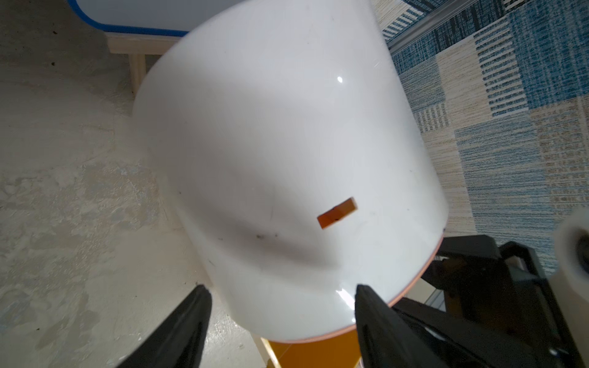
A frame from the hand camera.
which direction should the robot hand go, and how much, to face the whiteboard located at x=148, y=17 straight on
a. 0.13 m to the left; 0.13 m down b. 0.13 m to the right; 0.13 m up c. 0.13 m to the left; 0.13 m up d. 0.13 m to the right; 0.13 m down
c. 0.13 m to the left; 0.13 m up
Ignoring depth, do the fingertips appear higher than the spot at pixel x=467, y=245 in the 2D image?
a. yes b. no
b. no
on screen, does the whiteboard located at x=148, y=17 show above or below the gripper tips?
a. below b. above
b. above
